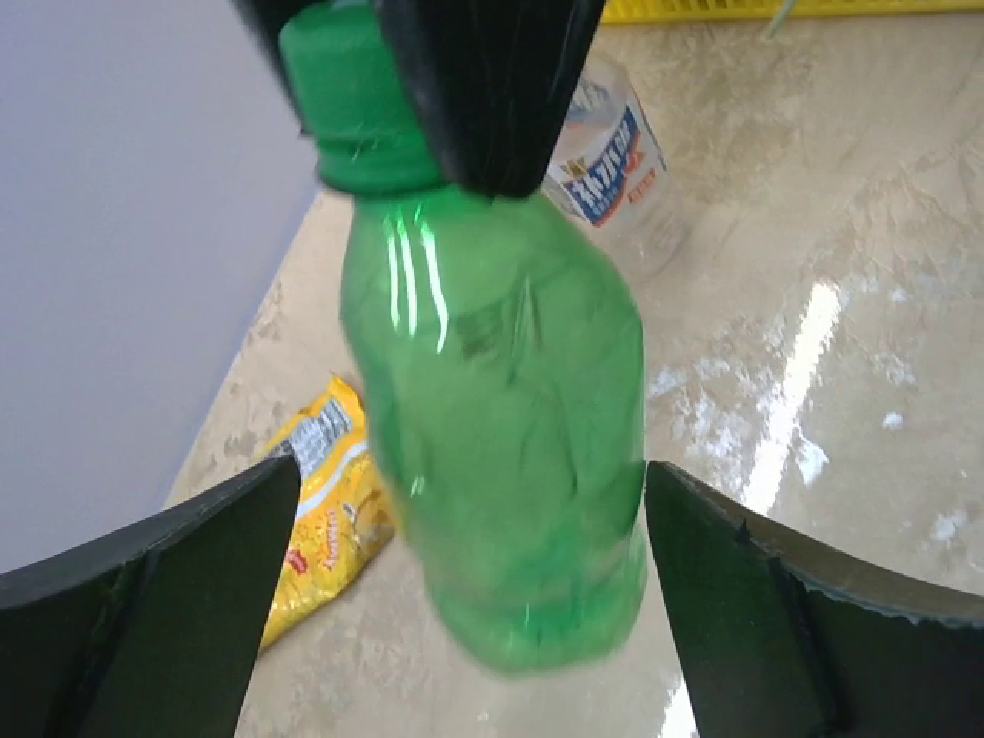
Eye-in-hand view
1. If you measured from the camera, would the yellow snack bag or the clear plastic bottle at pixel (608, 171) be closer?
The clear plastic bottle is closest.
